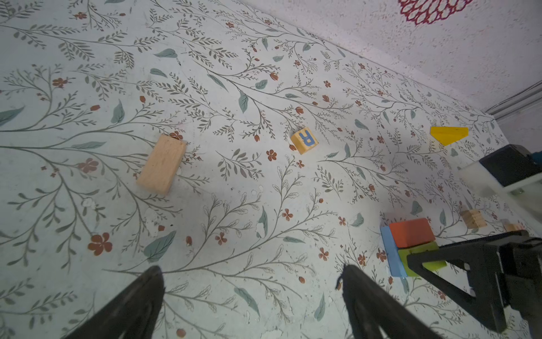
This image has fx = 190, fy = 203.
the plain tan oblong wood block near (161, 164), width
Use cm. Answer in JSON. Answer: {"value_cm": 3.2}
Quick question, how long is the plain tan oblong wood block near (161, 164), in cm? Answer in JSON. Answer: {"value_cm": 6.2}
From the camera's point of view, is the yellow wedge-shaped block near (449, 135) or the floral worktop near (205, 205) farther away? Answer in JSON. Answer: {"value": "yellow wedge-shaped block"}
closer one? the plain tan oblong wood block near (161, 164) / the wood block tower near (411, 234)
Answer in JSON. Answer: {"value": "plain tan oblong wood block"}
